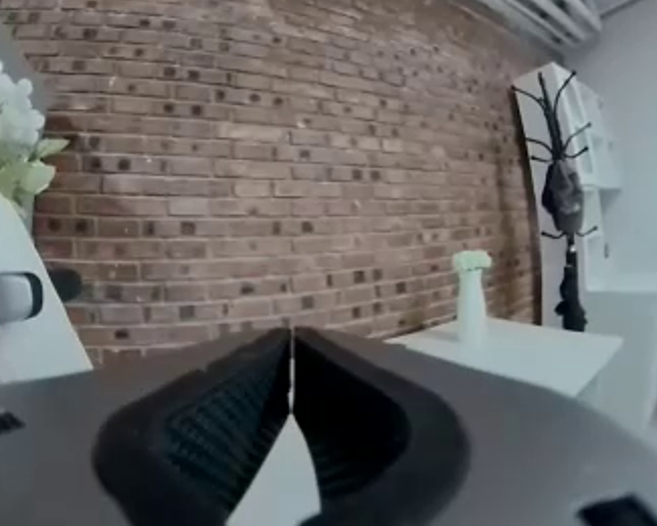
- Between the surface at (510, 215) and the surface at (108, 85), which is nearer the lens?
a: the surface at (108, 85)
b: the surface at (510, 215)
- a
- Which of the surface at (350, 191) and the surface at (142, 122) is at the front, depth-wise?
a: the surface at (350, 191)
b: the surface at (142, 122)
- b
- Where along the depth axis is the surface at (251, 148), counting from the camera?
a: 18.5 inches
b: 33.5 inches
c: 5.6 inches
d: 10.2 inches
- b
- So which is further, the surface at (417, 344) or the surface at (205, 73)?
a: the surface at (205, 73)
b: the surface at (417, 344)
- b
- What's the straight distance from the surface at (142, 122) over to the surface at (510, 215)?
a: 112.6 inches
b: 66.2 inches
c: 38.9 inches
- b
